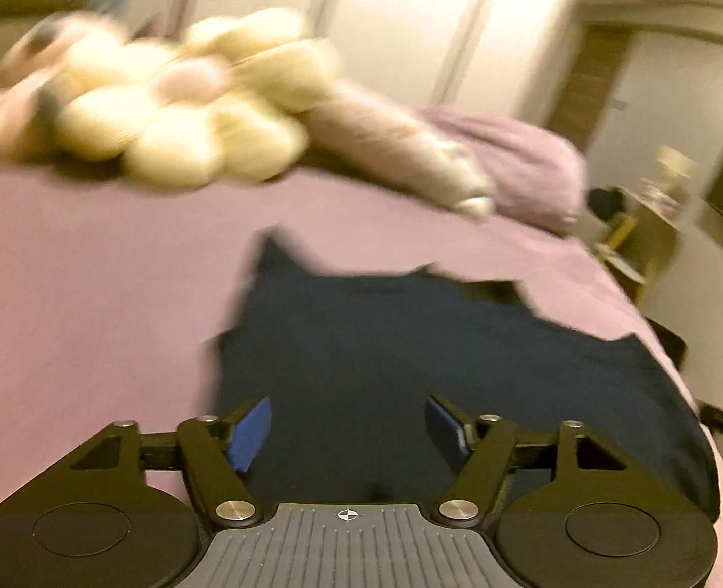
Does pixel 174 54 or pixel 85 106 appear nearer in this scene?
pixel 85 106

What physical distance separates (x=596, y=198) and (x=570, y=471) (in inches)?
105.88

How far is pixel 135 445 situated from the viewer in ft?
0.247

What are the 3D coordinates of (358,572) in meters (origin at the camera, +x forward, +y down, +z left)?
(0.045, 0.042, 0.000)

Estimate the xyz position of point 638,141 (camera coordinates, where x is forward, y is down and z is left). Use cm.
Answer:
(199.2, -112.1, -201.8)

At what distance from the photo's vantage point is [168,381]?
0.840ft

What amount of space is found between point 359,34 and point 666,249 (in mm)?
2144

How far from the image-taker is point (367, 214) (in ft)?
2.015

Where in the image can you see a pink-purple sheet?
(67, 277)

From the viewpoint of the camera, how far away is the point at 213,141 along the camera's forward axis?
54.0 centimetres

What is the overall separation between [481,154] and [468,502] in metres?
0.888

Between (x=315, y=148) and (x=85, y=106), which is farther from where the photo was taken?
(x=315, y=148)

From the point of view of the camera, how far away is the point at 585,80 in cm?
261.8

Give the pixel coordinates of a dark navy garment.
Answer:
(422, 349)

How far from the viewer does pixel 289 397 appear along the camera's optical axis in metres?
0.243

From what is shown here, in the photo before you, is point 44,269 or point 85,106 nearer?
point 44,269

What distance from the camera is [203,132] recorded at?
513mm

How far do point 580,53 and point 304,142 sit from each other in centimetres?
374.3

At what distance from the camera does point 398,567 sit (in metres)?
0.046
